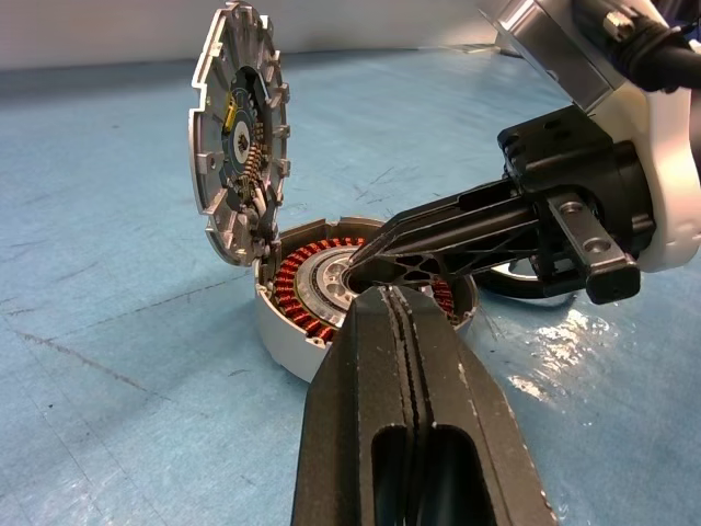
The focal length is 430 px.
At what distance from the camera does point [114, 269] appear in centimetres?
22.3 centimeters.
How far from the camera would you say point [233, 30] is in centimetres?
12.8 centimeters.
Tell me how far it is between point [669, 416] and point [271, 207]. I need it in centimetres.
19.4 centimeters.
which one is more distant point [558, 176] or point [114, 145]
Point [114, 145].
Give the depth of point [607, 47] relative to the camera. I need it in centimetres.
11.2 centimeters.
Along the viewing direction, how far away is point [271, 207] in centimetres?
18.4 centimeters.
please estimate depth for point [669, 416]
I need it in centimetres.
18.6 centimeters.
